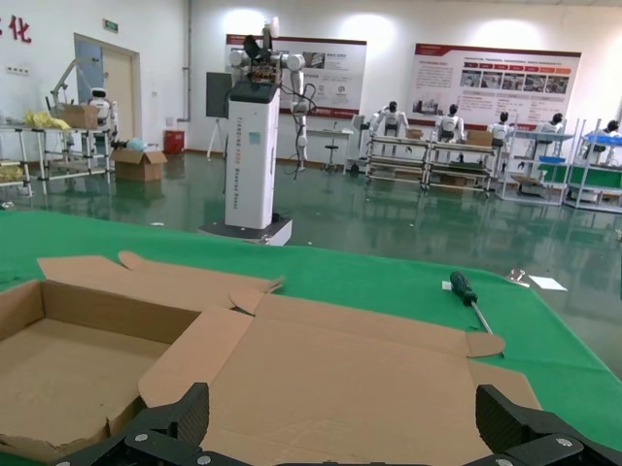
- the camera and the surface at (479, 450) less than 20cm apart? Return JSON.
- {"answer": false}
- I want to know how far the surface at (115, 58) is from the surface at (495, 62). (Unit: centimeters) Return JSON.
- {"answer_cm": 603.8}
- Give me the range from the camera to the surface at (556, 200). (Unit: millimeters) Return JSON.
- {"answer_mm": 5689}
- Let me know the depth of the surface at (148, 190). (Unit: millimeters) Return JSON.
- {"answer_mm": 4635}
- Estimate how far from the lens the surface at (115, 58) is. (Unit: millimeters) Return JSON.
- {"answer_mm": 5872}
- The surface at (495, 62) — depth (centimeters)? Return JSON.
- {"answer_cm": 611.0}
